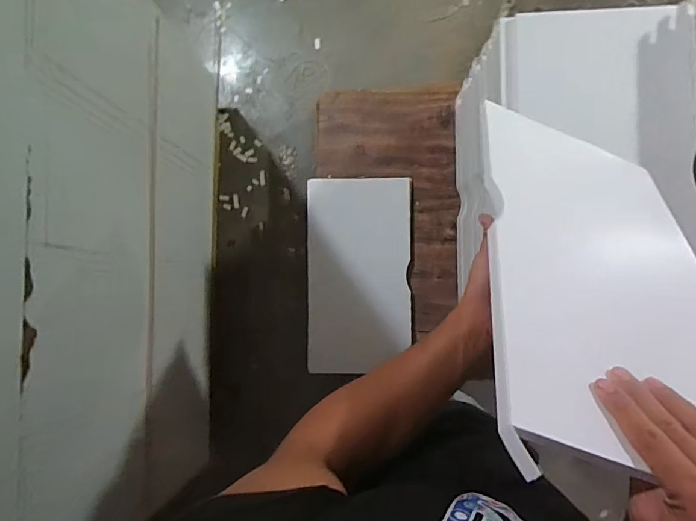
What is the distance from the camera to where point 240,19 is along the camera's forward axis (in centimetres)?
157.1

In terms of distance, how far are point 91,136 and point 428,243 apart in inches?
33.58

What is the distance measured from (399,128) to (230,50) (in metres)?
0.669

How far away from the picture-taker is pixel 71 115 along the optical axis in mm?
856

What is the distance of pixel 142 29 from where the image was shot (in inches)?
41.94

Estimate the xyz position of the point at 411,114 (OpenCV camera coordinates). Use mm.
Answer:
(184, -422, 1349)

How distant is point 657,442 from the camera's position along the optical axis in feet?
1.053

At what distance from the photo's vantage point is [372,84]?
59.61 inches

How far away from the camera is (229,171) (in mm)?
1489

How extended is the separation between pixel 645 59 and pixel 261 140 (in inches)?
42.23

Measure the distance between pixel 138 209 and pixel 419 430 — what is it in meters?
0.803

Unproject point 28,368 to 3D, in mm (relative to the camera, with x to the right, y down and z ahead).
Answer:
(-485, 165, 709)

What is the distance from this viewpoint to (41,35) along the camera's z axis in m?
0.796

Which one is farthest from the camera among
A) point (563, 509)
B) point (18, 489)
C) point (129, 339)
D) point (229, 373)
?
point (229, 373)

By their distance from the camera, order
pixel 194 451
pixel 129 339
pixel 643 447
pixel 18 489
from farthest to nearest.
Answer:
pixel 194 451, pixel 129 339, pixel 18 489, pixel 643 447

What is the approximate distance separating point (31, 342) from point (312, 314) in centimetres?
71.3

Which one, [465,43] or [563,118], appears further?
[465,43]

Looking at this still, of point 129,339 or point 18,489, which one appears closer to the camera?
point 18,489

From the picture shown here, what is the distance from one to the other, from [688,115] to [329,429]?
79.1 cm

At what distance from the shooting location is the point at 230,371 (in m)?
1.435

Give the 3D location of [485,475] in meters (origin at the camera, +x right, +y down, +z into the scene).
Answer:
(0.154, 0.239, 0.504)

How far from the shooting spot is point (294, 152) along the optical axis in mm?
1525

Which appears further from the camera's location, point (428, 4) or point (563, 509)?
point (428, 4)
